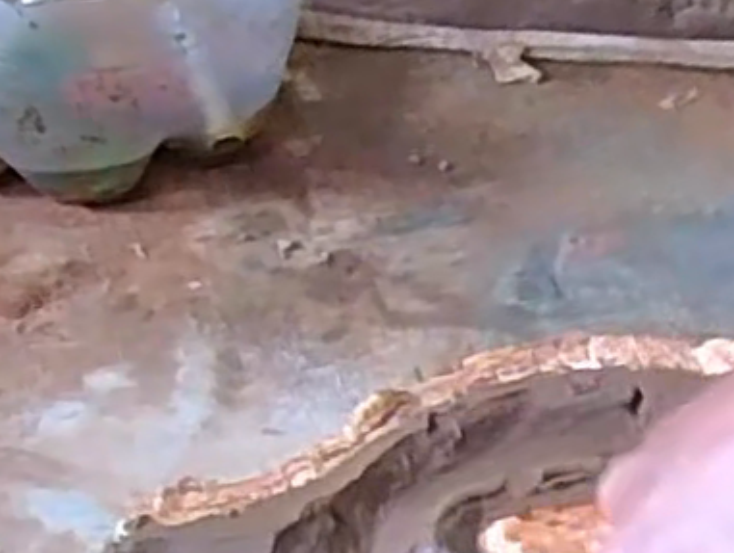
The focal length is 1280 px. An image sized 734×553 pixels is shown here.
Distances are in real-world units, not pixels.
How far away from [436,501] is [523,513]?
0.030m

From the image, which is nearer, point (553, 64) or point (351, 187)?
point (351, 187)

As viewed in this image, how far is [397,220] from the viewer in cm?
65.9

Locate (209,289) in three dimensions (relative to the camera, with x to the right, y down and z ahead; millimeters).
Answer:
(-76, 6, 619)

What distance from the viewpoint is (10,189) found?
26.79 inches

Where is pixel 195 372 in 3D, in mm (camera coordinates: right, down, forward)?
(-76, 43, 573)

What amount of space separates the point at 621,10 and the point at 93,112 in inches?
13.43

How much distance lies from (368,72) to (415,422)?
366 millimetres

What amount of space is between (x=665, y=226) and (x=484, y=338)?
131 mm

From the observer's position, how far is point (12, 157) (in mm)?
630

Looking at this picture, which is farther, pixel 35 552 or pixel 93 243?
pixel 93 243

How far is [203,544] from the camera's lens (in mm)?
435

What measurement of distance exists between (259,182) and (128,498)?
0.749 feet

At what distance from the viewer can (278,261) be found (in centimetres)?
63.8

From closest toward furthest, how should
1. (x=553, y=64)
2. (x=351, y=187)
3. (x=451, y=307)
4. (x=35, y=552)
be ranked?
(x=35, y=552), (x=451, y=307), (x=351, y=187), (x=553, y=64)

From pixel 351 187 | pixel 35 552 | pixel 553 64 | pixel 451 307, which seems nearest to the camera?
pixel 35 552

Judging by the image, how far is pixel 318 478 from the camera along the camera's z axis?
1.477 ft

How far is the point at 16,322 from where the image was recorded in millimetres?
604

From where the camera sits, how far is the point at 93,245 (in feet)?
2.129

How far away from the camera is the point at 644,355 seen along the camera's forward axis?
1.561ft

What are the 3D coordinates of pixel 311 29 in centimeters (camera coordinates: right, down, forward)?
(-3.6, -15.8, 81.4)

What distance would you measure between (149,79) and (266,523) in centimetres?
26.3
